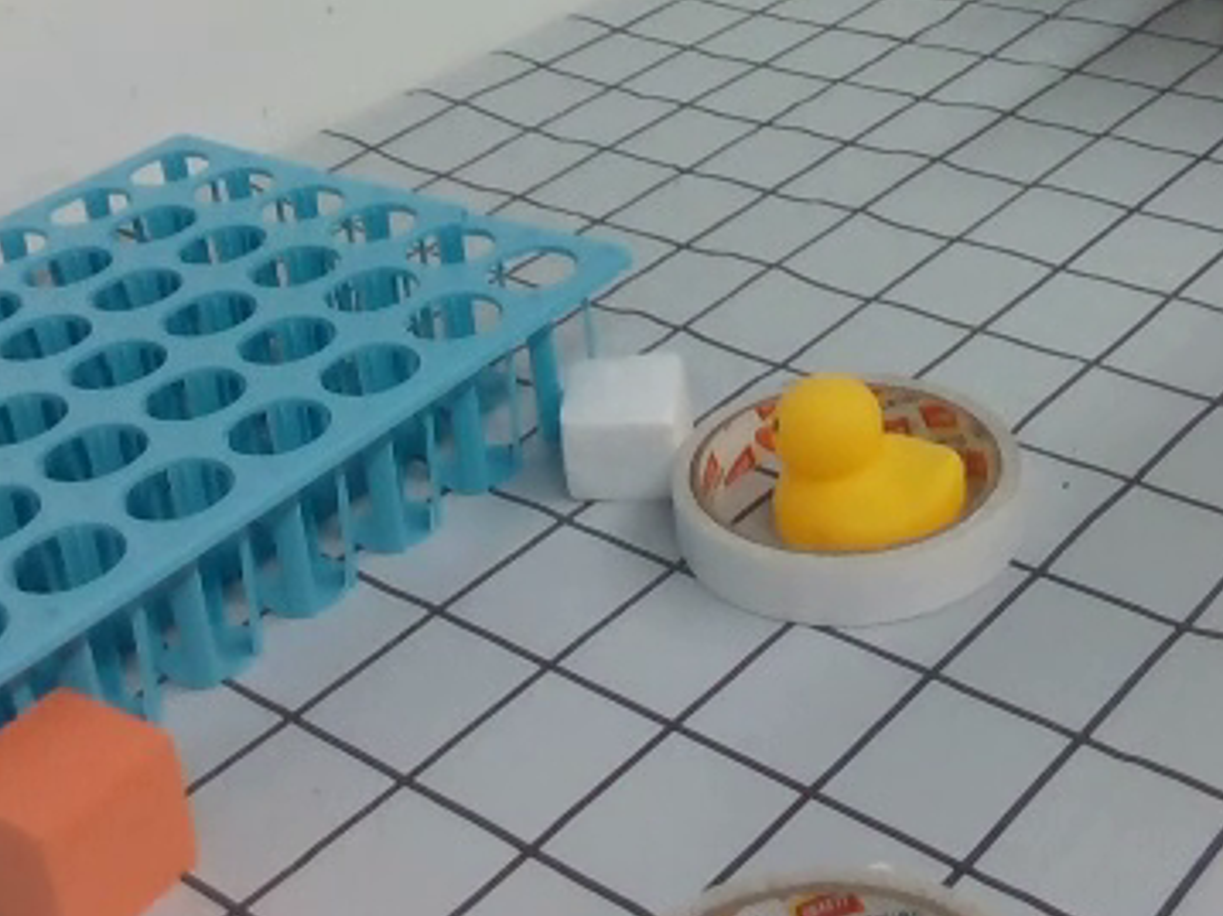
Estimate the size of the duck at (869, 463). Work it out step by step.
Actual size ≈ 4.7 cm
Endpoints: (780, 463), (961, 463)
Apparent size = 961 − 780 = 181 px
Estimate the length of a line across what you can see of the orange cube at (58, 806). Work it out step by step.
Actual size ≈ 4.9 cm
Endpoints: (1, 729), (138, 913)
Apparent size = √((138 − 1)² + (913 − 729)²) = 229 px
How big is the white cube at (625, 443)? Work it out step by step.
Actual size ≈ 3.9 cm
Endpoints: (625, 357), (625, 497)
Apparent size = 497 − 357 = 140 px
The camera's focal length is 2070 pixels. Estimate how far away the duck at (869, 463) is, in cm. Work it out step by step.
Distance from the camera = focal length × actual size / apparent size = 2070 × 4.7 / 181 = 53.8 cm
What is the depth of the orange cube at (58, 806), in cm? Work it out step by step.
Distance from the camera = focal length × actual size / apparent size = 2070 × 4.9 / 229 = 44.3 cm
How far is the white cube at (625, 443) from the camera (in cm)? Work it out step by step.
Distance from the camera = focal length × actual size / apparent size = 2070 × 3.9 / 140 = 57.7 cm
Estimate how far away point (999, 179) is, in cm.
74.7
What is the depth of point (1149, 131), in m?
0.78
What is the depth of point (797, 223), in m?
0.72
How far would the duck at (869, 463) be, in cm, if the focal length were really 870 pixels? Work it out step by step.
Distance from the camera = focal length × actual size / apparent size = 870 × 4.7 / 181 = 22.6 cm
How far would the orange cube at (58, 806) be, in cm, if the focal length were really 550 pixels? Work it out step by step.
Distance from the camera = focal length × actual size / apparent size = 550 × 4.9 / 229 = 11.8 cm
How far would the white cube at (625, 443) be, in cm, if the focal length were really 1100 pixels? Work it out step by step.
Distance from the camera = focal length × actual size / apparent size = 1100 × 3.9 / 140 = 30.6 cm
